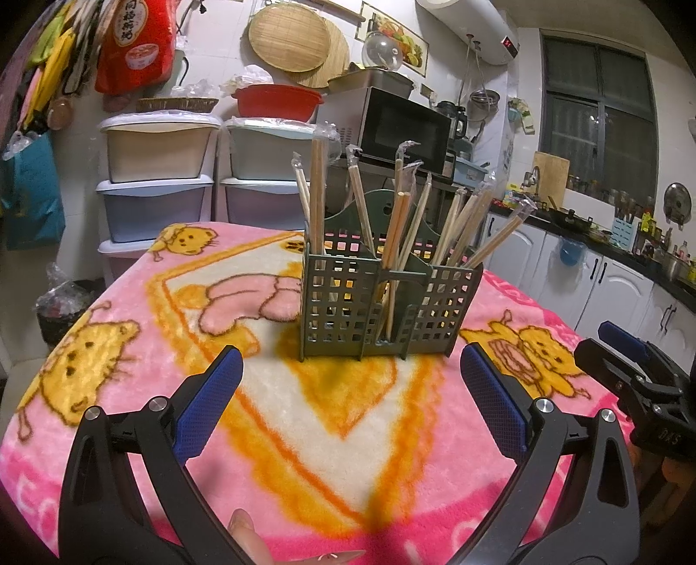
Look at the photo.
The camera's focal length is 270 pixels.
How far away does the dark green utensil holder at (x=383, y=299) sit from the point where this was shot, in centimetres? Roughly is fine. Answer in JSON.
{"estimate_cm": 25}

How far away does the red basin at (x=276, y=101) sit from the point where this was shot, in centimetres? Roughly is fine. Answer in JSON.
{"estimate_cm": 65}

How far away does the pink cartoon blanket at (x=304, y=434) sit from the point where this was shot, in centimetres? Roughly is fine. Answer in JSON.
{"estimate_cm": 17}

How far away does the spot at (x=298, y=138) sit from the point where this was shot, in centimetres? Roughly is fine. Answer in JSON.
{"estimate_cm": 66}

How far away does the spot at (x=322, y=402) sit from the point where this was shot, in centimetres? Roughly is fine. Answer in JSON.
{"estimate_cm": 20}

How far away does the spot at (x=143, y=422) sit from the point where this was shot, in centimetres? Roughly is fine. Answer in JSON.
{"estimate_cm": 5}

